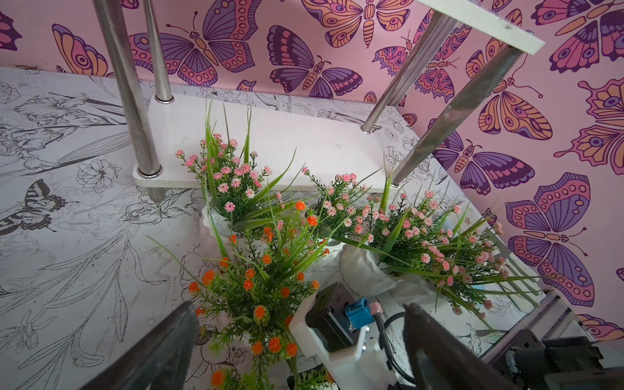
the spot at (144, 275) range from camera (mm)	296
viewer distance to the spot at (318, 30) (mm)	588
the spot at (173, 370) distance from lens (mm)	75
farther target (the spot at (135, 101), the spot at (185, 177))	spot at (185, 177)
